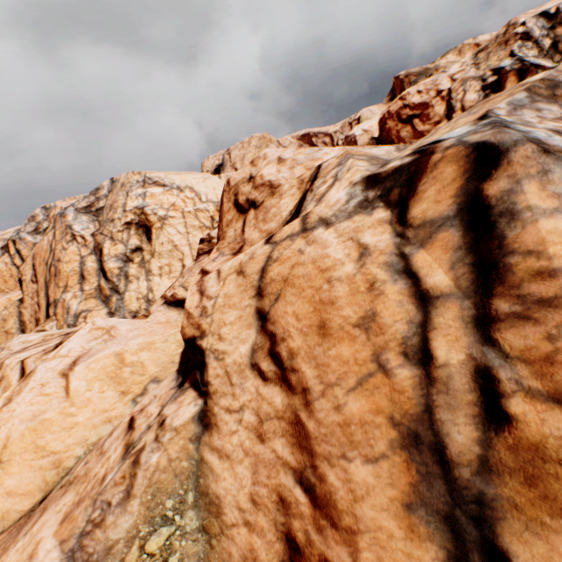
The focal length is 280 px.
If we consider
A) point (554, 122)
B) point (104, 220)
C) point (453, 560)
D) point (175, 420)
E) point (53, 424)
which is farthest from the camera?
point (104, 220)

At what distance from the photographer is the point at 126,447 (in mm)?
5617

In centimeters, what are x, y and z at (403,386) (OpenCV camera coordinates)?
(150, 130, 345)

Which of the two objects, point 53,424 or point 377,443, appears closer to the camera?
point 377,443

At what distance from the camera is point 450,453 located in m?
3.03

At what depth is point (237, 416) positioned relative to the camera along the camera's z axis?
16.4ft

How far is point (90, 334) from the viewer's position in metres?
9.60

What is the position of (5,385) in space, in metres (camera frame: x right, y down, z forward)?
(-8.86, 3.35, 9.05)

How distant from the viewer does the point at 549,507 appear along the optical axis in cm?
250

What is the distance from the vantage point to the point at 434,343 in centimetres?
336

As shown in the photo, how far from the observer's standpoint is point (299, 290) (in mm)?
4758

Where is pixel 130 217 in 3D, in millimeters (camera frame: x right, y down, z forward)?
(-10844, -4584, 20234)

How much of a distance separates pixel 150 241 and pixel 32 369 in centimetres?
1257

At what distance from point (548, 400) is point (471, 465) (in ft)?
3.22

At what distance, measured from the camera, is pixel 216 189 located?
22.7 metres

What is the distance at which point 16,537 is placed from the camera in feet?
17.7

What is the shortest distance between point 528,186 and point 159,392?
7.75 m

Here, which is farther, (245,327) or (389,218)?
(245,327)

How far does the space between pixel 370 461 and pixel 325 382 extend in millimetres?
1095

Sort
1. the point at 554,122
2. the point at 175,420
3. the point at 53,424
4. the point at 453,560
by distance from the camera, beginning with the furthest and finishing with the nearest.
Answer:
the point at 53,424, the point at 175,420, the point at 554,122, the point at 453,560

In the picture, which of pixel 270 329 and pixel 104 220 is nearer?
pixel 270 329

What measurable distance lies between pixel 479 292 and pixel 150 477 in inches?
232

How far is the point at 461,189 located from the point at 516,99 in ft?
7.43
